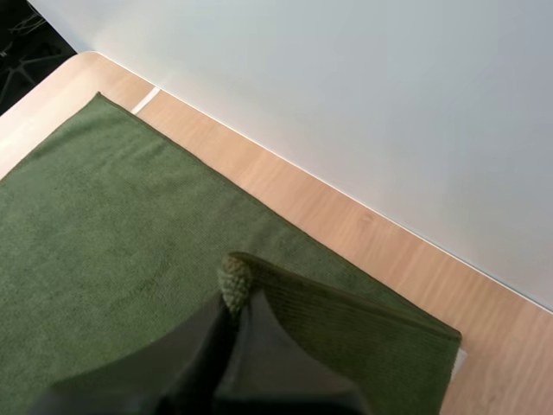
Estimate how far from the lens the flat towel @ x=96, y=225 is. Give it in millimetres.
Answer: 365 mm
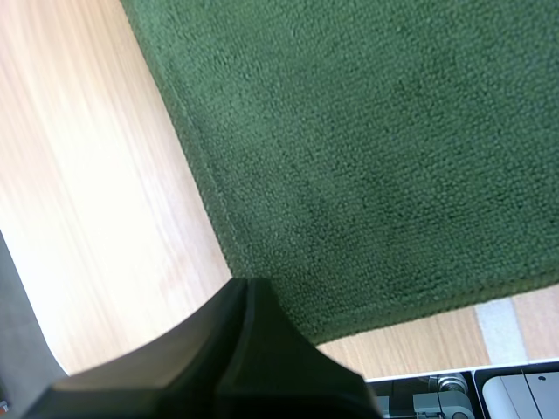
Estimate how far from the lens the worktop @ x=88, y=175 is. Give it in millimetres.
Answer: 164 mm
